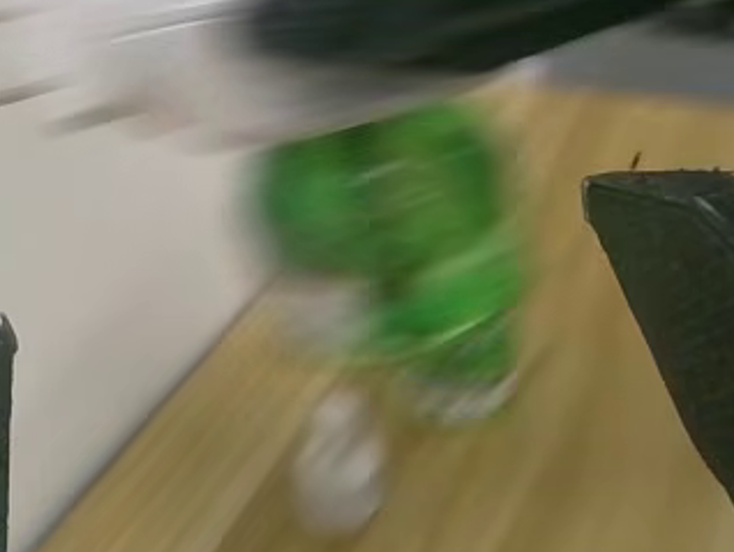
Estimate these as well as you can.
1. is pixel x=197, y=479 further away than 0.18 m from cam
yes
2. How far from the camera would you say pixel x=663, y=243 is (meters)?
I'd estimate 0.094 m.
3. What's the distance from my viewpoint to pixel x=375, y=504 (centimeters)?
33.3 cm or so.
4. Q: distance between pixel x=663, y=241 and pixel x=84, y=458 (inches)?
The distance is about 11.8 in.
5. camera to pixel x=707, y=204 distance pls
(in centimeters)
Roughly 9.0 cm.
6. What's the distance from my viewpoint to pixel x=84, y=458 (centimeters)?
Looks like 34.8 cm.
